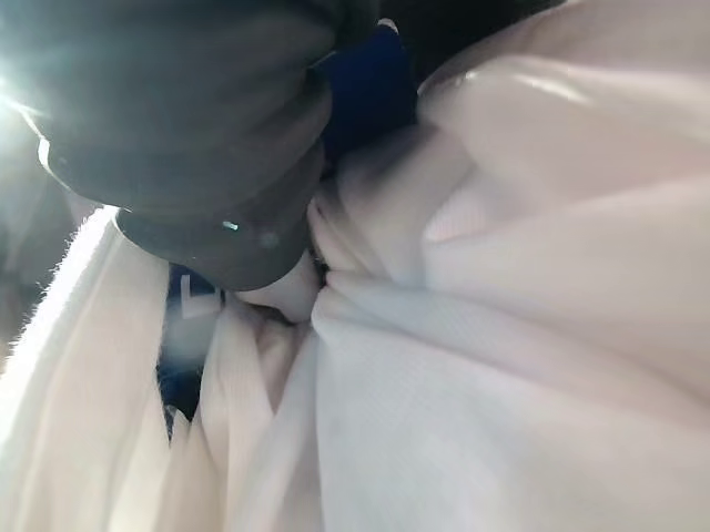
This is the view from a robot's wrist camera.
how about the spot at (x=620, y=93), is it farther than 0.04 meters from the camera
yes
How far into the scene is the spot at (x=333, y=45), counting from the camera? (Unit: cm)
about 6.0 centimeters
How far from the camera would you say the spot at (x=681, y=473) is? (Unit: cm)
about 4.1 centimeters
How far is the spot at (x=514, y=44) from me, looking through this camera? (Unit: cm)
about 6.8 centimeters
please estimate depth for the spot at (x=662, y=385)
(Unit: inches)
about 1.7 inches
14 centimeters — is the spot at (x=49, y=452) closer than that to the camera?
yes
